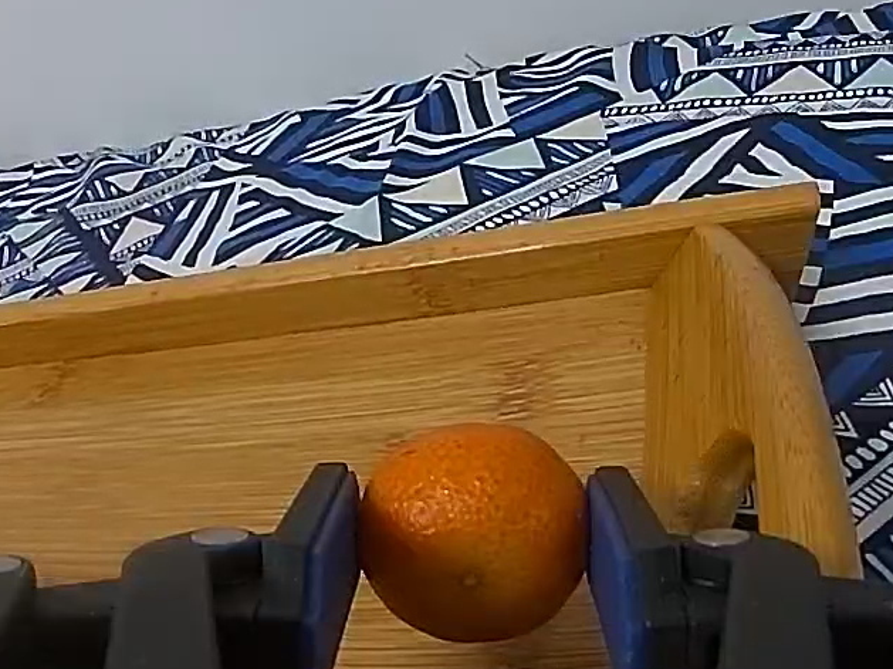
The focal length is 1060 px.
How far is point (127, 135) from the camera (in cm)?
57.0
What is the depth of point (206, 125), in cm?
55.9
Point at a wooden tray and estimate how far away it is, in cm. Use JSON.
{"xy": [87, 426], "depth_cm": 26.6}
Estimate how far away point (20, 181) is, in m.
0.542
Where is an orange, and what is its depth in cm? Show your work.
Pixel: (473, 516)
Edge pixels: (471, 423), (471, 641)
Size in the image = 641 - 423 = 218 px
Real size: about 2.9 cm
Depth = focal length * real size / size in the image = 1060 * 2.9 / 218 = 14.1 cm
